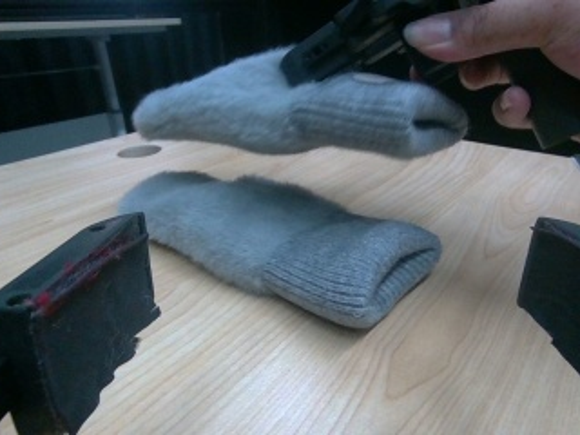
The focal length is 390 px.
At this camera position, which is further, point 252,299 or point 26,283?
point 252,299

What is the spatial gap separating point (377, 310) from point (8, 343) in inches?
5.94

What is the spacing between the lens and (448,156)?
1.357ft

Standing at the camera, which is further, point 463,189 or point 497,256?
point 463,189

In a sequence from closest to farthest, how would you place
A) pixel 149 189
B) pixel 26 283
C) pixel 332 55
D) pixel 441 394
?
pixel 26 283
pixel 441 394
pixel 332 55
pixel 149 189

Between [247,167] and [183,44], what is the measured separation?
1.937 metres

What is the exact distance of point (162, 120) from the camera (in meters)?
0.257

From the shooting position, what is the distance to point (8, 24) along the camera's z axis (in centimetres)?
113.3

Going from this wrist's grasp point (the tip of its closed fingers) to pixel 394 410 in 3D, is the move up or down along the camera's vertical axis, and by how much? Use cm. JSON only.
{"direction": "down", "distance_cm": 6.7}

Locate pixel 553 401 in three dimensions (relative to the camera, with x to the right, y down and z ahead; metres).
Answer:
(0.103, 0.072, 0.150)

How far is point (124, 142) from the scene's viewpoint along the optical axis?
0.512 m

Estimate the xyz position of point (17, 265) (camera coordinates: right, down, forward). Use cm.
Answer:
(-17.5, 3.1, 25.6)

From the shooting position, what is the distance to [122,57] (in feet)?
6.098

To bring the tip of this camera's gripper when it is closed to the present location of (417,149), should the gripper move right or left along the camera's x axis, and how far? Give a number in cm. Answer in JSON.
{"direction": "right", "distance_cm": 5.1}

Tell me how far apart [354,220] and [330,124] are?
2.20 inches

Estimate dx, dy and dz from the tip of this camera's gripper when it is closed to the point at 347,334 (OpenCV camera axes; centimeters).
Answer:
(1.5, 4.9, 7.6)

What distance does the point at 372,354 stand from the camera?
17.7 cm

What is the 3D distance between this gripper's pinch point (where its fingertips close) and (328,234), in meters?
0.095

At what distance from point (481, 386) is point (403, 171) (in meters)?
0.250

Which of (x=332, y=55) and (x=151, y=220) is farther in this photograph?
(x=151, y=220)

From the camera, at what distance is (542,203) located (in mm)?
304

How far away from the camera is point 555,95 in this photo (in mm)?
161

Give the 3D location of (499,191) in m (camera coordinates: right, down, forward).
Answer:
(0.178, -0.022, 0.329)

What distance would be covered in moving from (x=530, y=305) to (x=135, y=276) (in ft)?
0.292

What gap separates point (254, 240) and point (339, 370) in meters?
0.084

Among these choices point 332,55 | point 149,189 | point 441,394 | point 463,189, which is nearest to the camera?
point 441,394

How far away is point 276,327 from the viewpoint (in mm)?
196
